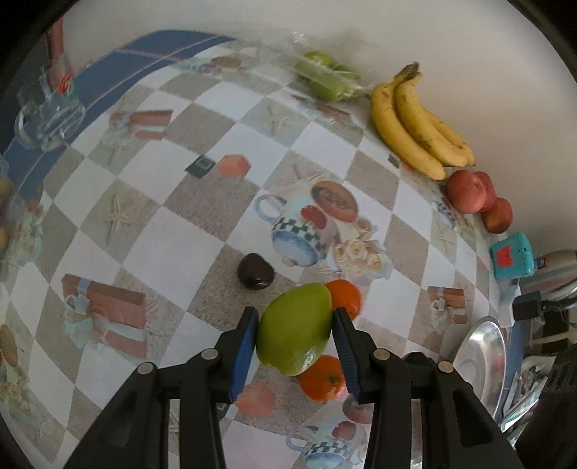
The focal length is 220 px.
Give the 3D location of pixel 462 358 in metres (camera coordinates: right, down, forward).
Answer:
(0.239, 0.148, 0.217)

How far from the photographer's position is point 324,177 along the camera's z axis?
222mm

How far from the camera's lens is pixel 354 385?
71 millimetres

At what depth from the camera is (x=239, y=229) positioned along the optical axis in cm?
18.1

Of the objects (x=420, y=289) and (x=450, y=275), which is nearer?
(x=420, y=289)

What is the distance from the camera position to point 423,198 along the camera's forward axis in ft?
0.87

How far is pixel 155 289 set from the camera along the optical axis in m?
0.15

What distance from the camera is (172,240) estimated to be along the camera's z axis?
0.16m

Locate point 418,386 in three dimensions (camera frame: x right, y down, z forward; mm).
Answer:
(47, 50, 62)

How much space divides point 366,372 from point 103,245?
207 mm

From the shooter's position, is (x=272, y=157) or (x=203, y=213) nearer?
(x=203, y=213)

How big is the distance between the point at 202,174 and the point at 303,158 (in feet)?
0.34

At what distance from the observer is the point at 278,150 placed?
0.705ft

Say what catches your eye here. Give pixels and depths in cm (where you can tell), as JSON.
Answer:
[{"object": "green mango", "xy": [294, 328], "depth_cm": 10.7}, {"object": "glass mug", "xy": [47, 115]}, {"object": "dark round fruit", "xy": [255, 275], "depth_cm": 15.4}]

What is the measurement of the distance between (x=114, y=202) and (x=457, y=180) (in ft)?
1.48

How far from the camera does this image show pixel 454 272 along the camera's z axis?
250mm

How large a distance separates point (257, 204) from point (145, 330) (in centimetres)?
14.2

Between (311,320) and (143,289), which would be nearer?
(311,320)
